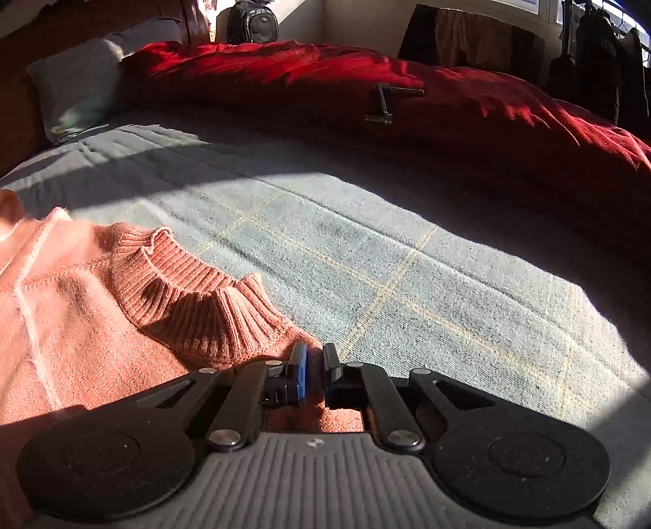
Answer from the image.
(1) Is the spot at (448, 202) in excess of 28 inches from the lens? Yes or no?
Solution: no
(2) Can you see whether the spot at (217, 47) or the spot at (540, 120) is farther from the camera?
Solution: the spot at (217, 47)
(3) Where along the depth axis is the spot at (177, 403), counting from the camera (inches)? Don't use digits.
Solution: three inches
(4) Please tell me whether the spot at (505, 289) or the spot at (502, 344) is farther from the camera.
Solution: the spot at (505, 289)
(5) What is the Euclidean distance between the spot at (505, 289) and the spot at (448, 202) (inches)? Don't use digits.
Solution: five inches
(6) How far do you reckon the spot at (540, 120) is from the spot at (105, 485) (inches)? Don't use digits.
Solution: eighteen inches
